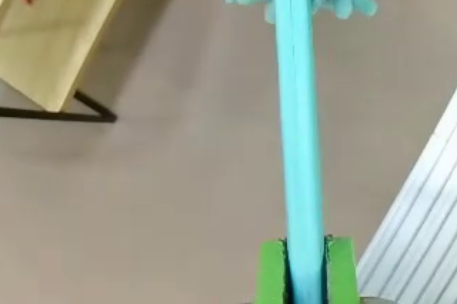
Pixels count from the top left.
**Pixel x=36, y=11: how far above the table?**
0.161 m.

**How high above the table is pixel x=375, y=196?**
0.000 m.

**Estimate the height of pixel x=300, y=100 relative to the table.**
0.559 m.

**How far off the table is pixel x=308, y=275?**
0.559 m.

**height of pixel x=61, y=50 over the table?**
0.161 m.

